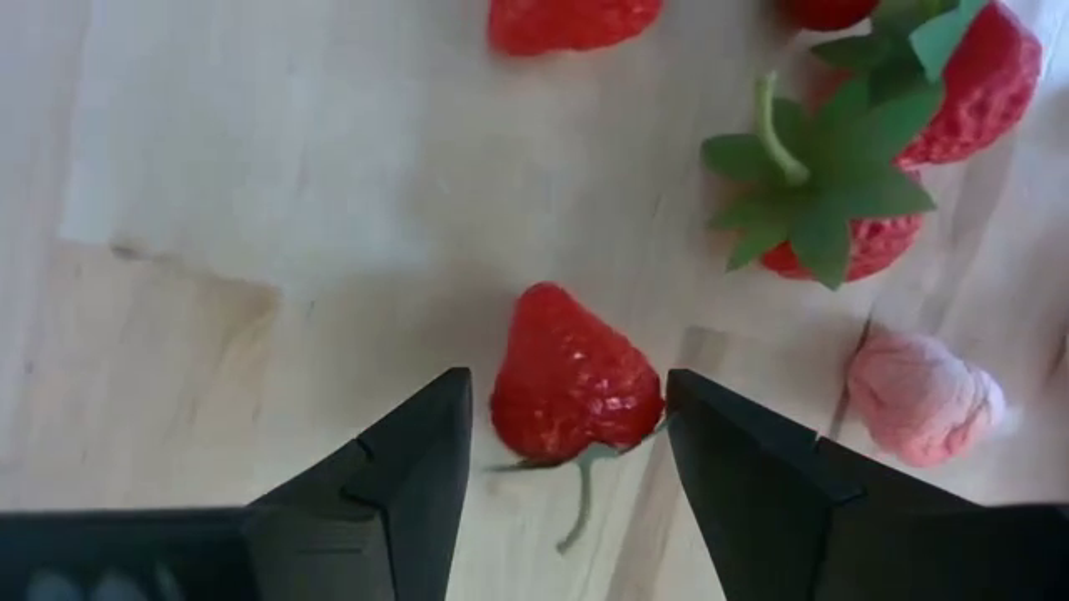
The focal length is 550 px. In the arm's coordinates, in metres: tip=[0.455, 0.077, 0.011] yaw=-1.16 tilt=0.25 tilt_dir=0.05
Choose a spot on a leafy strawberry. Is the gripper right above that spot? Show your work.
Leafy strawberry: at (844, 217)
Going straight down, the gripper lands at: (583, 393)
Offset right in the image ≈ 0.046 m
Offset up in the image ≈ 0.036 m
Image right, in the arm's axes = (cos(yaw), sin(yaw)) = (cos(-1.16), sin(-1.16)) = (0.399, -0.917)
Image up, in the arm's axes = (-sin(yaw), cos(yaw)) = (0.917, 0.399)
Move = offset right · image right + offset up · image up = 0.046 · (0.399, -0.917) + 0.036 · (0.917, 0.399) = (0.051, -0.028) m
Goal = tip + move = (0.455, 0.077) + (0.051, -0.028) = (0.506, 0.049) m
Length of the move = √(0.051² + (-0.028)²) = 0.058 m
Lined up (within 0.02 m)? 0.058 ≥ 0.02, so no
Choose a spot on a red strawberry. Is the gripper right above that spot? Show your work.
Red strawberry: at (573, 379)
Going straight down, the gripper lands at: (583, 393)
Offset right in the image ≈ -0.004 m
Offset up in the image ≈ 0.007 m
Image right, in the arm's axes = (cos(yaw), sin(yaw)) = (cos(-1.16), sin(-1.16)) = (0.399, -0.917)
Image up, in the arm's axes = (-sin(yaw), cos(yaw)) = (0.917, 0.399)
Move = offset right · image right + offset up · image up = -0.004 · (0.399, -0.917) + 0.007 · (0.917, 0.399) = (0.005, 0.006) m
Goal = tip + move = (0.455, 0.077) + (0.005, 0.006) = (0.460, 0.083) m
Length of the move = √(0.005² + 0.006²) = 0.008 m
Lined up (within 0.02 m)? 0.008 < 0.02, so yes
